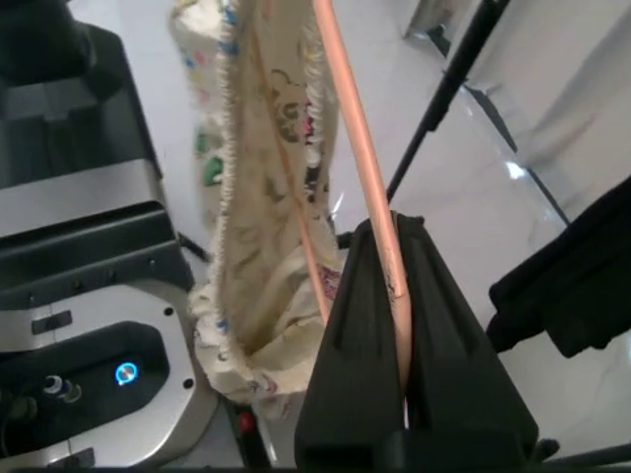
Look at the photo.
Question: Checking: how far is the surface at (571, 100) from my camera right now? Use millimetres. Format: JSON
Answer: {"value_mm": 1397}

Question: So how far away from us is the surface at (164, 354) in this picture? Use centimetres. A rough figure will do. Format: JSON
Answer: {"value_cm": 34}

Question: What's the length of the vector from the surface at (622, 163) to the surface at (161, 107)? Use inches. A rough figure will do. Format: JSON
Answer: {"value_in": 60}

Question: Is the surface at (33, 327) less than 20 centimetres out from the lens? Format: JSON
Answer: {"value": false}

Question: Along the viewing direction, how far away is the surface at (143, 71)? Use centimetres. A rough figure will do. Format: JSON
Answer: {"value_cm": 151}

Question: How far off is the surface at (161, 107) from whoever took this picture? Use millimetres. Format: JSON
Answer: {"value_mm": 1442}

